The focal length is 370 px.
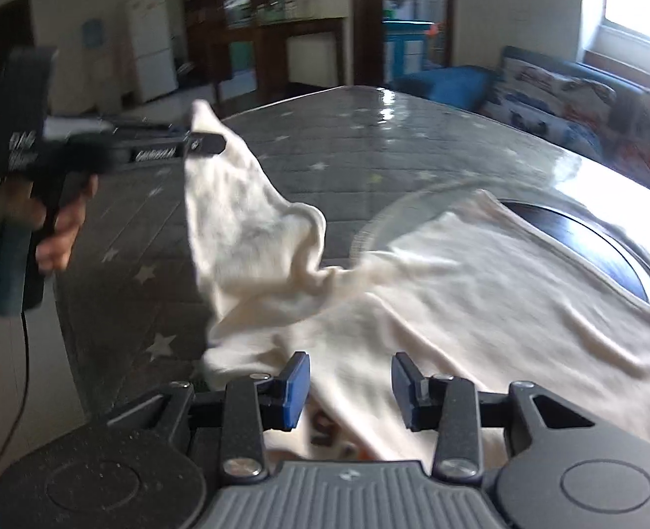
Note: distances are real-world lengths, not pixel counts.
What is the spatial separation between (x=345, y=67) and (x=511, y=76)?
149.8 cm

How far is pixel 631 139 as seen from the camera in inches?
46.21

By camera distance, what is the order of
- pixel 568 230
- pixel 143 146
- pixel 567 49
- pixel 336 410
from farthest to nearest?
pixel 567 49 > pixel 568 230 > pixel 143 146 > pixel 336 410

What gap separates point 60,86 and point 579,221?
5.144 meters

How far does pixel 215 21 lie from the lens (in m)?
3.683

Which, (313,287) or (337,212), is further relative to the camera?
(337,212)

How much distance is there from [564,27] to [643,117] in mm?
654

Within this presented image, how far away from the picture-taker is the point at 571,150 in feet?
4.214

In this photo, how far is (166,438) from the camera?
6.3 cm

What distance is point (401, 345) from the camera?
22.3cm

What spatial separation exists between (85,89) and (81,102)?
172mm

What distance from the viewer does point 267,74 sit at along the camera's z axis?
280.7 centimetres

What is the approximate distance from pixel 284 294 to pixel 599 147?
1.716 meters

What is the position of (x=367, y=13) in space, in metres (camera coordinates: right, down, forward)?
(0.286, -1.922, 2.316)

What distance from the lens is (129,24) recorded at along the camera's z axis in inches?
127.78

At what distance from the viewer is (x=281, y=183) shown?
418mm

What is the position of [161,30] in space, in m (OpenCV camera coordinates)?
(-2.054, -2.850, 3.511)

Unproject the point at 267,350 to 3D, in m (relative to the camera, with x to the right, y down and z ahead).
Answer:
(-0.034, 0.050, 0.211)

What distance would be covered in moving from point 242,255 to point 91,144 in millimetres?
128

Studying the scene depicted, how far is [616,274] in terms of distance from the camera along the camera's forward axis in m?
0.273

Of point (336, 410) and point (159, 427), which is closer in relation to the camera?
point (159, 427)

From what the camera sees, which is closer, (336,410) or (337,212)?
(336,410)

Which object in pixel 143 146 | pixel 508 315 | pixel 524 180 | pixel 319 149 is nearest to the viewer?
pixel 143 146
